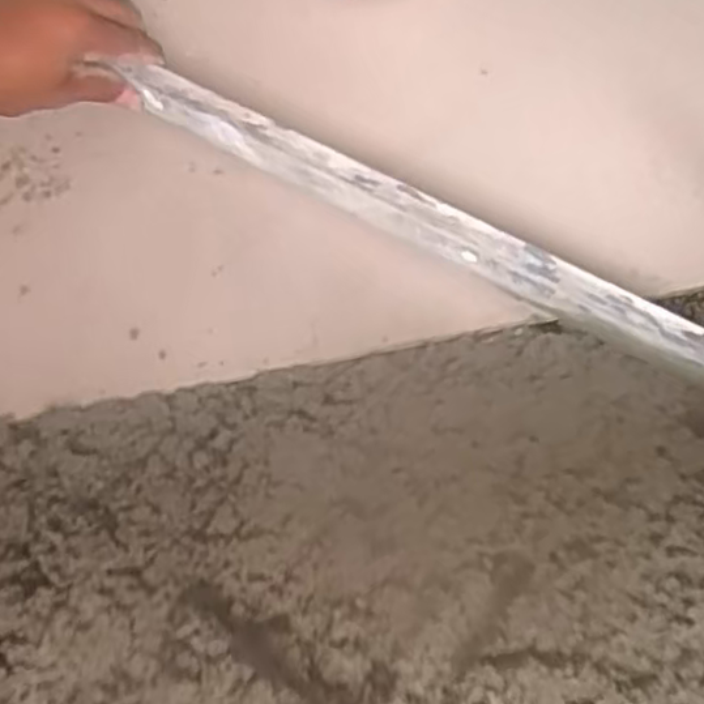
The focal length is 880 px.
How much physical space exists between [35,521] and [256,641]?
0.409 feet

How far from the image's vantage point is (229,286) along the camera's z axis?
0.523 metres

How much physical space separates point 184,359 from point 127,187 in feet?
0.408

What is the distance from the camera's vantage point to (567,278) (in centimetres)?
47.3

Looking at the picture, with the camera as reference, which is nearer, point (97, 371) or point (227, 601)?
point (227, 601)

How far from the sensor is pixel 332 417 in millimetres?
492

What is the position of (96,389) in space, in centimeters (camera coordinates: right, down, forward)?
(-14.0, 1.8, 49.7)

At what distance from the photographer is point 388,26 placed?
60.6 cm

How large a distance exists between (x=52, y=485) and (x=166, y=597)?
0.083m

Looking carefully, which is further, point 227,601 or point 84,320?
point 84,320

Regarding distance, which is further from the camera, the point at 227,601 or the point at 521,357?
the point at 521,357

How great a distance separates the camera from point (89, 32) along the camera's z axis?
48.9cm

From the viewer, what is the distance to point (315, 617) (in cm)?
45.5

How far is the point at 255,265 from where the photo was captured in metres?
0.527

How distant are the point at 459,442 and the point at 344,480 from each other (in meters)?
0.066

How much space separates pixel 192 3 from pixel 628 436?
446mm

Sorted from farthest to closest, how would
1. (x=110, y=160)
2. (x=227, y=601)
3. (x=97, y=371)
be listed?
(x=110, y=160)
(x=97, y=371)
(x=227, y=601)

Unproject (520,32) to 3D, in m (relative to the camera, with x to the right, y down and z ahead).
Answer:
(0.119, -0.226, 0.585)

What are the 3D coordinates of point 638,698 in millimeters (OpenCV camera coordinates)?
(134, 158, 428)

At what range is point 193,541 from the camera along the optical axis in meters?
0.462

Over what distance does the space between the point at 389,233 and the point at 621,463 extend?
185 mm

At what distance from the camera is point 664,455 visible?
1.573 ft

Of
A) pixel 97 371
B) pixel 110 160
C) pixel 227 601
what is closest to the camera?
pixel 227 601
